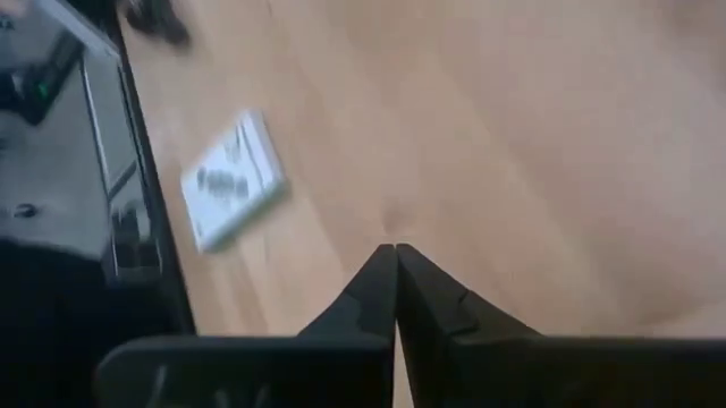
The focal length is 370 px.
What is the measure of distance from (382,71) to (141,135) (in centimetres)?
34.4

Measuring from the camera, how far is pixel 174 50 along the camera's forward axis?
44.2cm

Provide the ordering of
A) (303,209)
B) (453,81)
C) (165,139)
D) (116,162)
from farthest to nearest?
(116,162) > (165,139) > (303,209) > (453,81)

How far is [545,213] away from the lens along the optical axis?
0.204 metres

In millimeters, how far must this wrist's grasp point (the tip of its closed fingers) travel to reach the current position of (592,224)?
139

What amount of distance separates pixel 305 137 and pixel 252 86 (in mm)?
93

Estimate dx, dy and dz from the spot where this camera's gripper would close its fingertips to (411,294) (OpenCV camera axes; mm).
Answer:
(2, 3, -23)

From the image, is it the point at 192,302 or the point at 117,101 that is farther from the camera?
the point at 117,101

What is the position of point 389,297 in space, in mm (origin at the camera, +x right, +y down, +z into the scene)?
(6, 18, 72)

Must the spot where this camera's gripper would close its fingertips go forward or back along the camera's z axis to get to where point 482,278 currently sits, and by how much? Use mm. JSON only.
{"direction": "forward", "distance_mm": 110}

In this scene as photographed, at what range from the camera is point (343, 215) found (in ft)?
0.917

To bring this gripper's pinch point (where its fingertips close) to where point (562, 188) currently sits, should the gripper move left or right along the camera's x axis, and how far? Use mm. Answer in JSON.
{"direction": "right", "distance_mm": 101}

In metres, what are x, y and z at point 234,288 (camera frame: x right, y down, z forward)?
(-0.117, 0.080, 0.341)

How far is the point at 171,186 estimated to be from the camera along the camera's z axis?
41.5cm

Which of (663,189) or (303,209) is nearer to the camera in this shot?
(663,189)

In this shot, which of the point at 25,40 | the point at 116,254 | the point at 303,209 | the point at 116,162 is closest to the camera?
the point at 303,209

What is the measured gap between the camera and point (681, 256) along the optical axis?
0.560ft

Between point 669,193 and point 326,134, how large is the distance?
22.0cm

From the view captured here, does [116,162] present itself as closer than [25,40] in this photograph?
Yes

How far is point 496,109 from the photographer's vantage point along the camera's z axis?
22.5cm

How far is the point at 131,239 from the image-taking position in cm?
37.4

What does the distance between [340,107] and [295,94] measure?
5.4cm

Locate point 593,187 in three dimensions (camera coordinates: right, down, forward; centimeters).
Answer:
(12.4, -0.8, 19.3)

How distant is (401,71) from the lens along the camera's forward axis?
26.4 cm

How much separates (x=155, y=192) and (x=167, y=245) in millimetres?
72

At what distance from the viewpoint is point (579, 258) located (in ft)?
0.634

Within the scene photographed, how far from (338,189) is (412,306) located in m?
0.203
